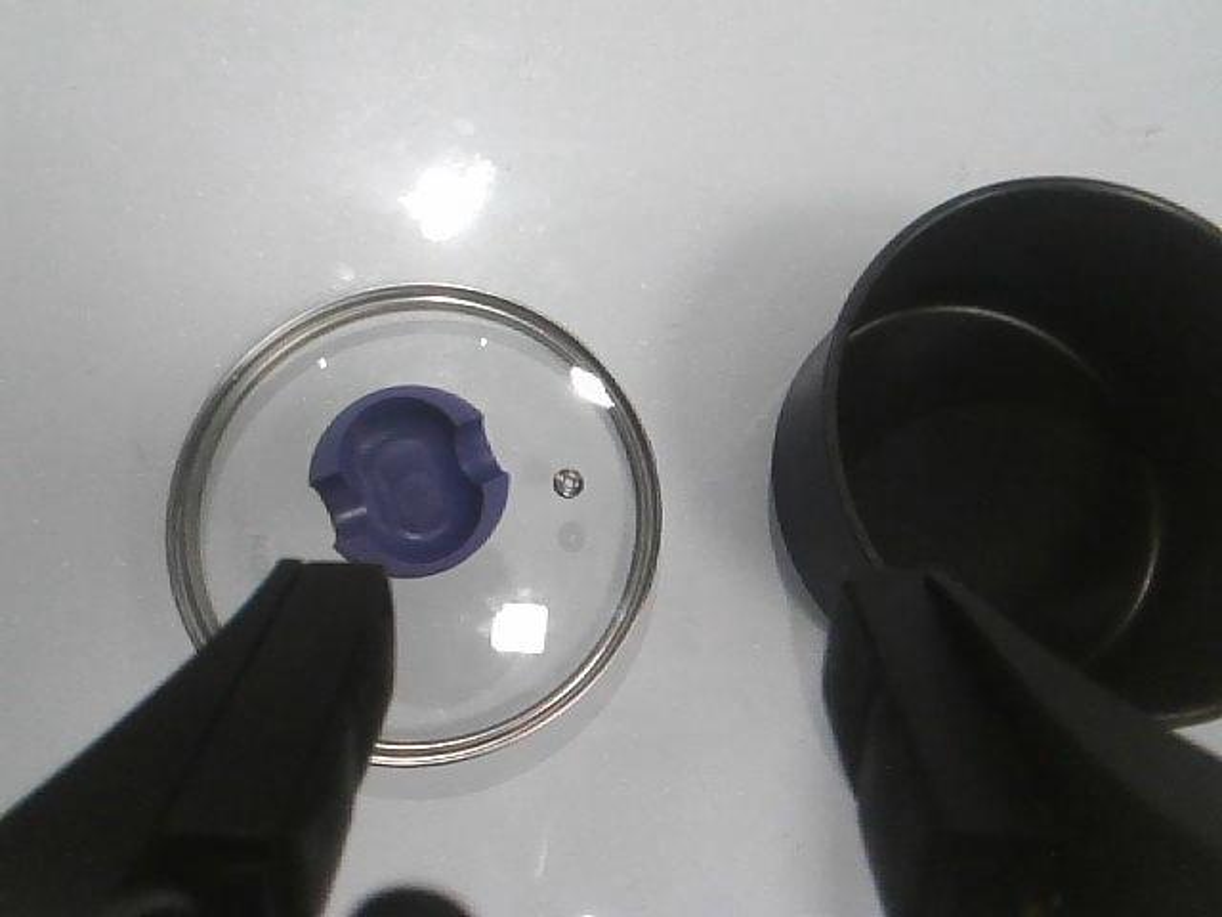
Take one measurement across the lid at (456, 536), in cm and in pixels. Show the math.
Physical size ≈ 17.4 cm
Edges: (221, 383), (620, 644)
Size in pixels = sqrt((620 - 221)^2 + (644 - 383)^2) = 477 px
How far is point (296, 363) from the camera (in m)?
0.355
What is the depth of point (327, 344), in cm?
35.8
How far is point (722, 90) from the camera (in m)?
0.407
